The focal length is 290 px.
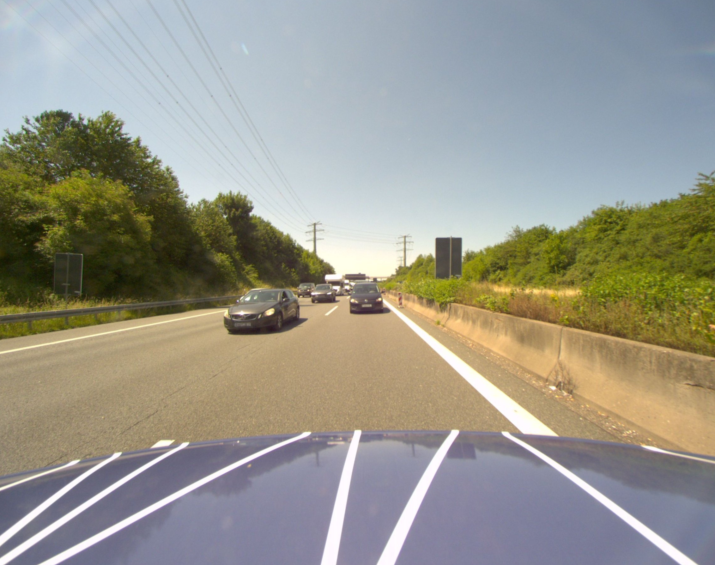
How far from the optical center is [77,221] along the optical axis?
665 inches

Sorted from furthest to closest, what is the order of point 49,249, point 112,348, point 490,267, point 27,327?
1. point 490,267
2. point 49,249
3. point 27,327
4. point 112,348

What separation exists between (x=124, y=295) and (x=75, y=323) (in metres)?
8.62

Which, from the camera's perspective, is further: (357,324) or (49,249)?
(49,249)

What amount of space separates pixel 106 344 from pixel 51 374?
11.7 ft

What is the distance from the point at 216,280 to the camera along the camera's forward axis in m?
32.9

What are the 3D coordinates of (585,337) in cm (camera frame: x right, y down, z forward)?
(305, 74, 383)

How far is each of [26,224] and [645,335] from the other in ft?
84.9

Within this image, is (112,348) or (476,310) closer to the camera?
(476,310)

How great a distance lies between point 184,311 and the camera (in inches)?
778

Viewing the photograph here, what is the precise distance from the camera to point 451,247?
1379cm

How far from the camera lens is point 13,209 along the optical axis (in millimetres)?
16094

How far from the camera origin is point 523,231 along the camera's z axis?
176ft

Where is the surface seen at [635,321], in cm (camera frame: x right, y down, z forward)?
(351, 49, 362)

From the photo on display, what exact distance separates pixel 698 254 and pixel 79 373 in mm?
36946

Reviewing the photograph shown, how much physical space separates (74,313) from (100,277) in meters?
6.22

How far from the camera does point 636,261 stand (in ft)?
88.4

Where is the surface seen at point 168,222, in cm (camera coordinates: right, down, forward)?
(-1747, -550, 2669)

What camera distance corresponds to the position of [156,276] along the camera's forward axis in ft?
84.3

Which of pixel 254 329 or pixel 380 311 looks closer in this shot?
pixel 254 329

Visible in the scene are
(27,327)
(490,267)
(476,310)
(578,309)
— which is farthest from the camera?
(490,267)

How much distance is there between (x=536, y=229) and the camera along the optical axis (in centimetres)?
4928

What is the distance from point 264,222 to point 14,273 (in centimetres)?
5539
